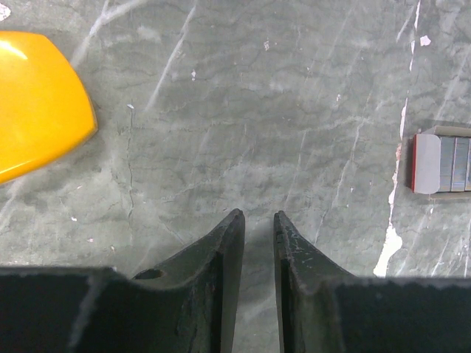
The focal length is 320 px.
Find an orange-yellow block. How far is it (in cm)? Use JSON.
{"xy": [26, 118], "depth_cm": 9.9}
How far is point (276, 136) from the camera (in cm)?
15.7
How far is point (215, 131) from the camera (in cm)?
14.5
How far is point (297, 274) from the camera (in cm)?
7.7
